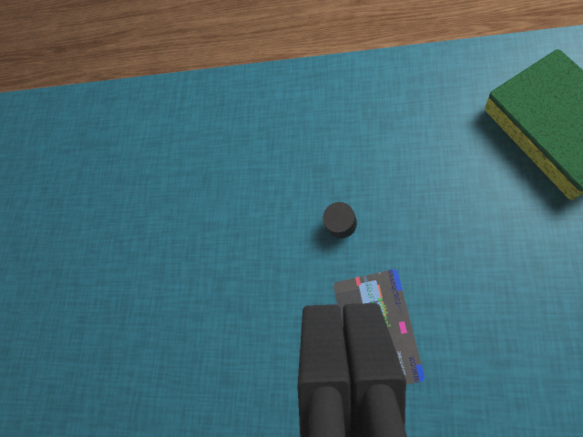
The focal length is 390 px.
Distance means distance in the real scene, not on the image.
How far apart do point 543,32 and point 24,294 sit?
1.797 feet

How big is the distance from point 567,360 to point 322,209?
21.7cm

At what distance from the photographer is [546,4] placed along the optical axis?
1.21 m

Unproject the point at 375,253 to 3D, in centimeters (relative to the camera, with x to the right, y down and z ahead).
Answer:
(7.1, 2.9, 31.6)

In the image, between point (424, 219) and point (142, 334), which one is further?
point (142, 334)

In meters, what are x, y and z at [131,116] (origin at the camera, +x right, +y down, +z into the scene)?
(-0.169, -0.109, 0.428)

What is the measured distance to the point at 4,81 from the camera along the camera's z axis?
1.76 m

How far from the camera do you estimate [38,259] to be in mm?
404

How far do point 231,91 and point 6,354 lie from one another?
32.7 centimetres

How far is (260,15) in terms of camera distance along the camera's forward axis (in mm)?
1509

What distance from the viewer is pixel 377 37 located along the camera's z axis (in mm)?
1341

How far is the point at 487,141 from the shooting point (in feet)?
1.04

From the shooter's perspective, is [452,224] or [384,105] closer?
[452,224]

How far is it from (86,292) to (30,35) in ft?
6.35

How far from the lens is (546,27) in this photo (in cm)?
118.5

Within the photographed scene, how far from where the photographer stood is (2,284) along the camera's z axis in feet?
1.33
